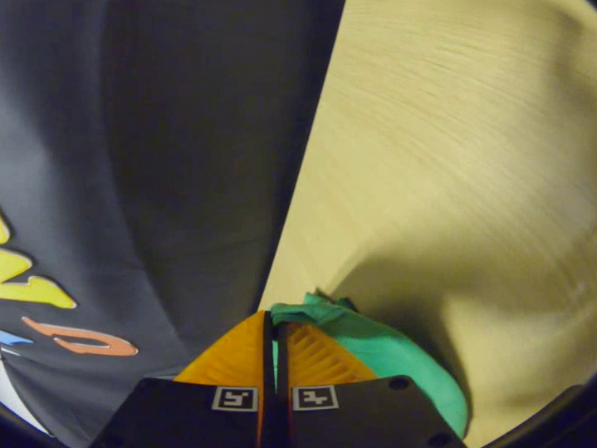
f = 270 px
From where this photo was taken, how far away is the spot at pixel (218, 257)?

About 41.1 cm.

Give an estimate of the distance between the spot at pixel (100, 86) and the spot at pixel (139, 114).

About 5.6 cm.

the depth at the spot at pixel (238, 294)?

About 51.3 cm.

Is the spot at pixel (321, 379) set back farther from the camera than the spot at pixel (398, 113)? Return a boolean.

False

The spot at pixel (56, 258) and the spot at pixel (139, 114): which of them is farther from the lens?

The spot at pixel (56, 258).

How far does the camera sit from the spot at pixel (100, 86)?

About 17.0 cm.

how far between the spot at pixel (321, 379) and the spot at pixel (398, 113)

About 14.7 cm.

